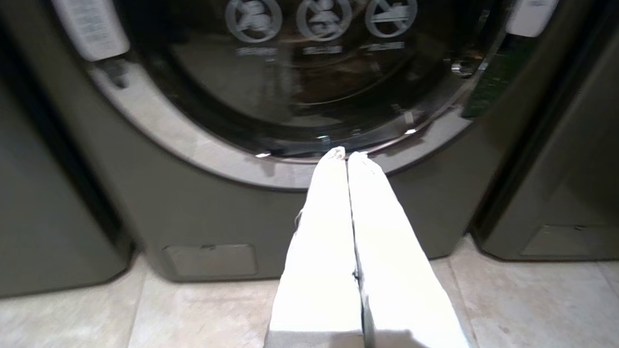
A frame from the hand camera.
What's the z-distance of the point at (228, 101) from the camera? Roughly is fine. 48 cm
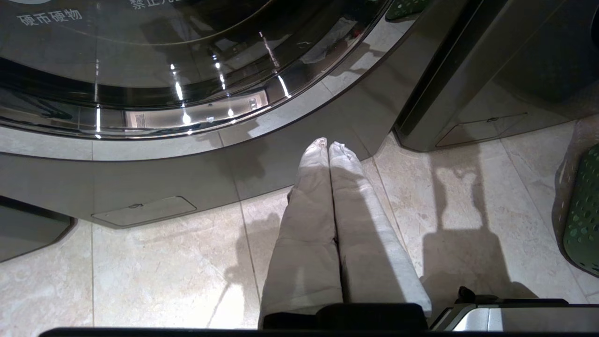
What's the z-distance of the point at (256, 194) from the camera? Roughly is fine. 68 cm
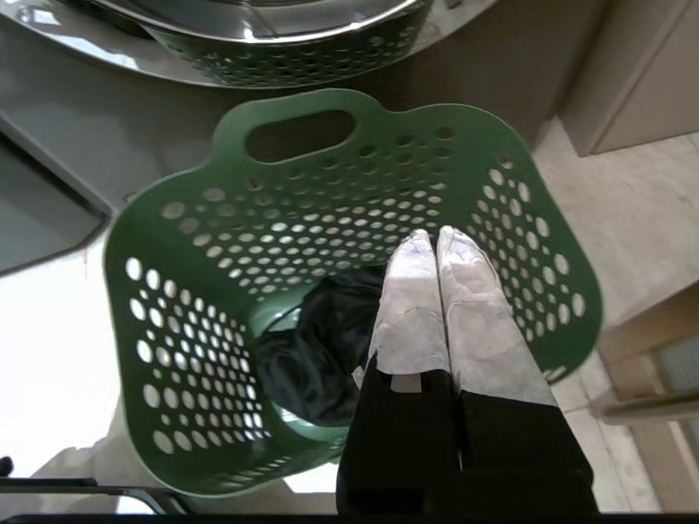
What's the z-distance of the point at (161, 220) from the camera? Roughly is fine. 46 cm
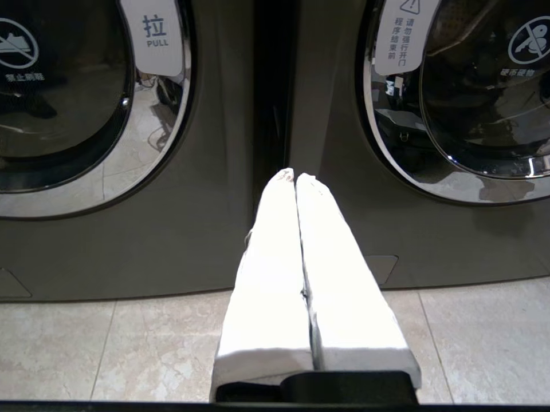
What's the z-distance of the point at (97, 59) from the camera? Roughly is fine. 41 cm
